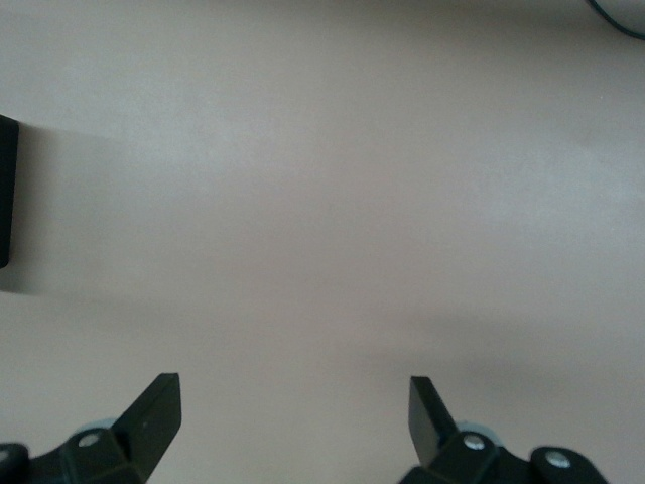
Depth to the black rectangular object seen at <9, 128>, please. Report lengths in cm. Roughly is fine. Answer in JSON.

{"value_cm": 55}

